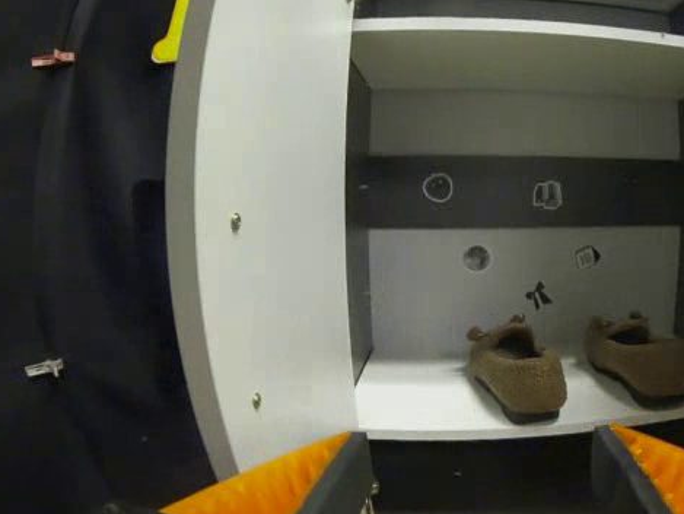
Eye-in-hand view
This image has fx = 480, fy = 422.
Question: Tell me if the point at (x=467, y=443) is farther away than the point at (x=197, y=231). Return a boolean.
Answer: true

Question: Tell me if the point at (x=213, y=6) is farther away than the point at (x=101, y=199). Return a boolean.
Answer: false

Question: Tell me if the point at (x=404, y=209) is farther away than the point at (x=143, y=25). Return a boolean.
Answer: false

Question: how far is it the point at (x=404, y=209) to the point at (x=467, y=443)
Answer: 45.3 centimetres

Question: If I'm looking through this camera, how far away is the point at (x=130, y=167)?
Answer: 93.9 centimetres

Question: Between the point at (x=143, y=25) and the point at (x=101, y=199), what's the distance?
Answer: 45.0 centimetres

